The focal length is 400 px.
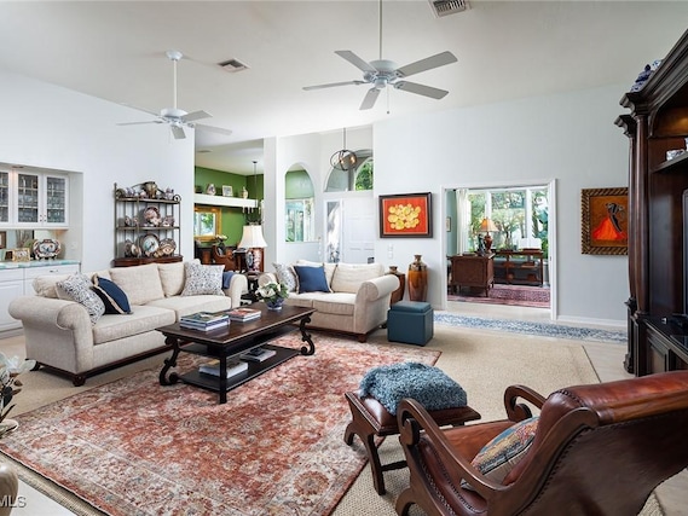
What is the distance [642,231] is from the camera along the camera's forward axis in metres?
3.20

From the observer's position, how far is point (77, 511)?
1740 mm

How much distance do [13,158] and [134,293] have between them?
2306 mm

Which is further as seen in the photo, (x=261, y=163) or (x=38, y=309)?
(x=261, y=163)

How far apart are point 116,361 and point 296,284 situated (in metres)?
2.30

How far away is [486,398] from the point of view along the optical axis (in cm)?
304

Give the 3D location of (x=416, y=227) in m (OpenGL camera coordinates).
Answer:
(1.19, 0.50, -6.62)

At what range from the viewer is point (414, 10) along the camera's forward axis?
3373 mm

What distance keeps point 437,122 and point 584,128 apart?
2.02m

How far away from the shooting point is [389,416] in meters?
1.90

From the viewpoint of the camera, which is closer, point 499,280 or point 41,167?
point 41,167

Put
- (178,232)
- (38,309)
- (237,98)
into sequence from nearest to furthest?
(38,309) < (237,98) < (178,232)

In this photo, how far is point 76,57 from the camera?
416 cm

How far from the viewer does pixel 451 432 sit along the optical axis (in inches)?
68.6

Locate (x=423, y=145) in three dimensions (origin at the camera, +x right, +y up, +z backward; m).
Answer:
(1.29, 1.83, -6.49)

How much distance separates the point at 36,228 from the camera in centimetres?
509

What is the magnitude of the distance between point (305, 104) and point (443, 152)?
2296mm

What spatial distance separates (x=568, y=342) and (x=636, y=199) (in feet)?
6.13

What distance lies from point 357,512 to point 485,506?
0.75 meters

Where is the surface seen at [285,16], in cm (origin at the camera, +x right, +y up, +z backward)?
(-51, 211, -344)

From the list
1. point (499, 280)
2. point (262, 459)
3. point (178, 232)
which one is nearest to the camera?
point (262, 459)

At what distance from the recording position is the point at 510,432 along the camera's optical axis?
126cm

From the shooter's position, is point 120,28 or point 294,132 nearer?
point 120,28
